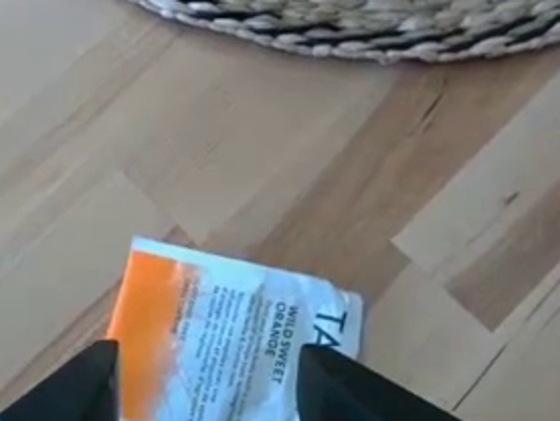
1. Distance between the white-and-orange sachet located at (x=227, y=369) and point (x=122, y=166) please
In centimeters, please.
8.1 cm.
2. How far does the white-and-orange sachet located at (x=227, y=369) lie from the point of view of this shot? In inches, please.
8.1 in.
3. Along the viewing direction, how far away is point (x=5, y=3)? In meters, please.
0.248 m.
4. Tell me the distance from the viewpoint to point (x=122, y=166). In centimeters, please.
23.1 cm.
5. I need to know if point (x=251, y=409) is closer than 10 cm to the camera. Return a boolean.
False
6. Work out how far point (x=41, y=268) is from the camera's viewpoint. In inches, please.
8.5 in.
